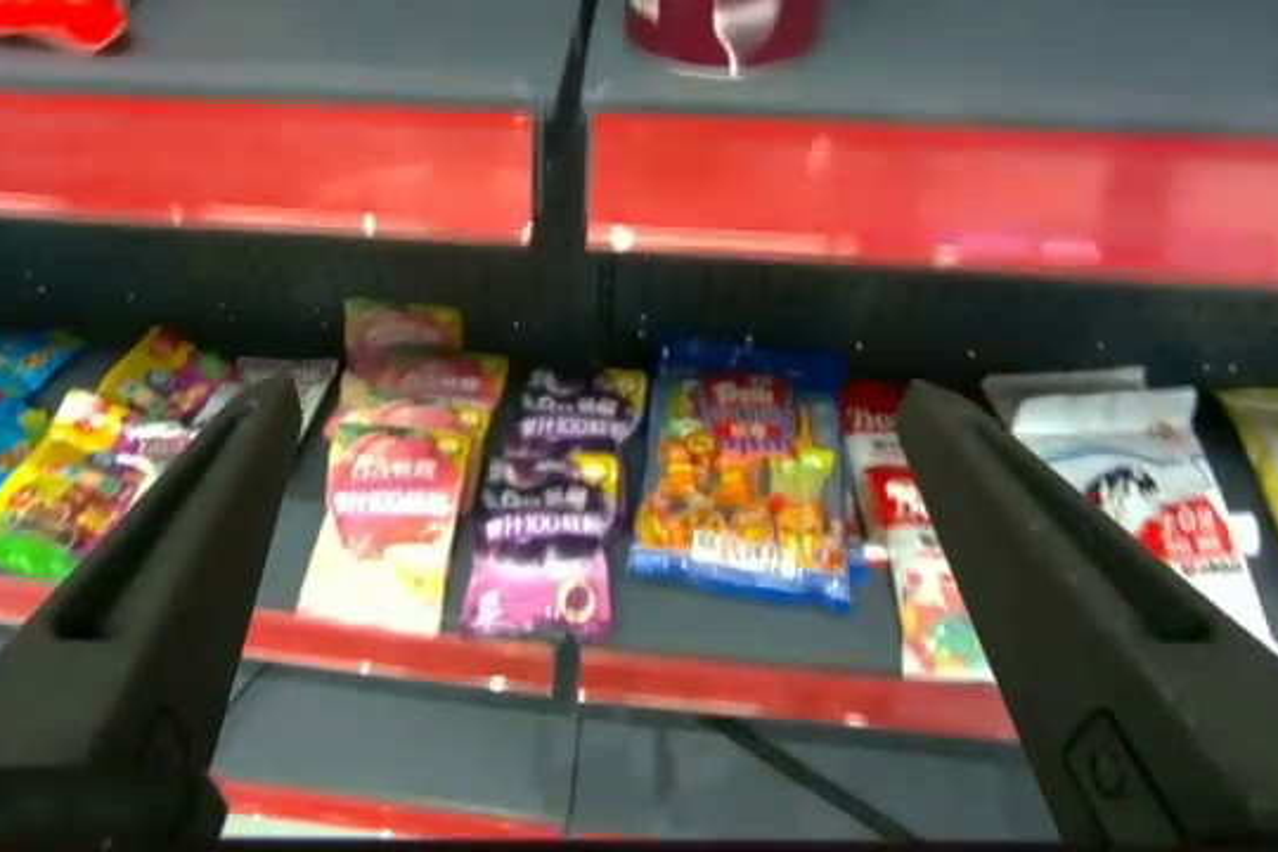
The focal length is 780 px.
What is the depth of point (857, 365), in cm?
69.6
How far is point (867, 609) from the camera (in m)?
0.56
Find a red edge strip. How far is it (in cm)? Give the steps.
Location: (1165, 209)
Endpoints: (944, 265), (951, 128)
Apparent size = sqrt((951 - 944)**2 + (265 - 128)**2) = 137 px
Actual size ~ 3.9 cm
Distance = focal length * actual size / apparent size = 780 * 3.9 / 137 = 22.2 cm
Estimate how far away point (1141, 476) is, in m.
0.57
